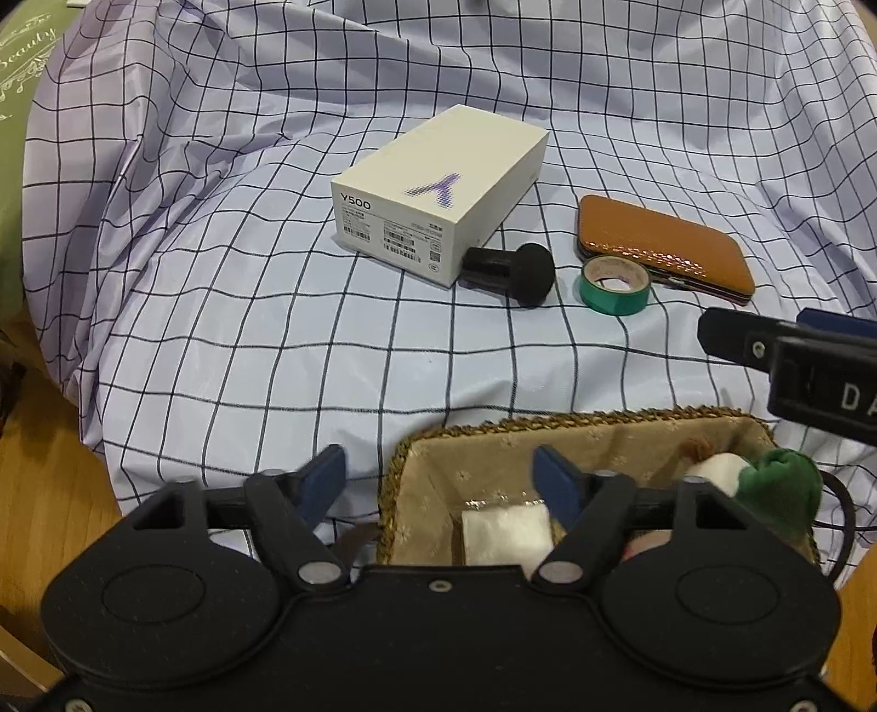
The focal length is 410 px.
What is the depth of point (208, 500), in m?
0.083
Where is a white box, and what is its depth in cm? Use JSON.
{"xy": [431, 196], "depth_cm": 23.6}
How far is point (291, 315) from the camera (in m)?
0.251
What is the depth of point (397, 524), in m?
0.176
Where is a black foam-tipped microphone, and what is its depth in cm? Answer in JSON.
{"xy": [522, 273], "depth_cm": 24.4}
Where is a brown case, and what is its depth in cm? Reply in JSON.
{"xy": [680, 253], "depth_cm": 26.6}
